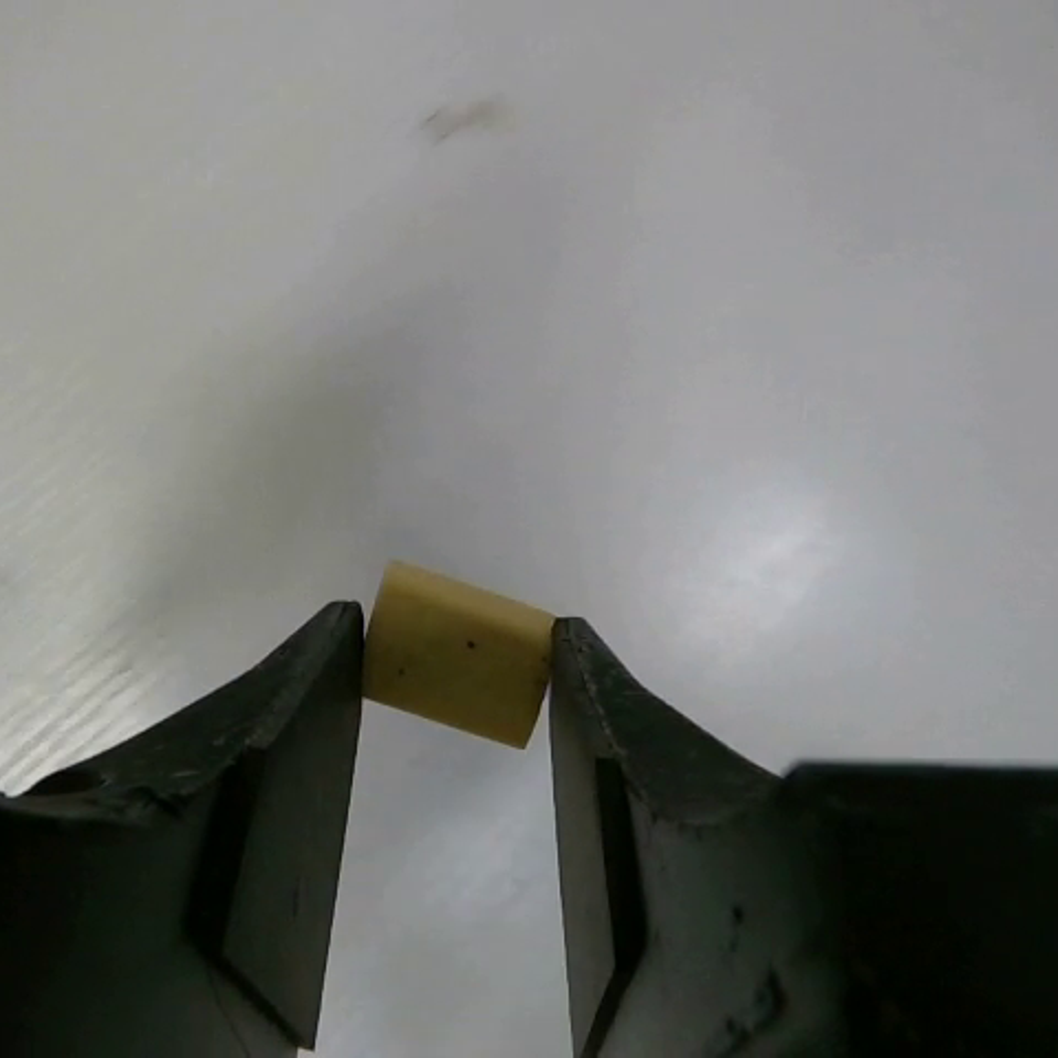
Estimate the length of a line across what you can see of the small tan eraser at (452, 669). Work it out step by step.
True size ≈ 2.4 cm
Edges: (435, 722), (478, 590)
Apparent size = √((478 - 435)² + (722 - 590)²) = 139 px
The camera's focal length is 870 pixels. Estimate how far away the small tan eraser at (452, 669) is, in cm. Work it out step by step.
Depth = focal length · true size / apparent size = 870 · 2.4 / 139 = 15.0 cm
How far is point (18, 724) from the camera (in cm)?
22.4
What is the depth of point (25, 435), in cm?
22.6
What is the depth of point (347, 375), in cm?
25.0
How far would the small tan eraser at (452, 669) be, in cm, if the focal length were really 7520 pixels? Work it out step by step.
Depth = focal length · true size / apparent size = 7520 · 2.4 / 139 = 129.8 cm
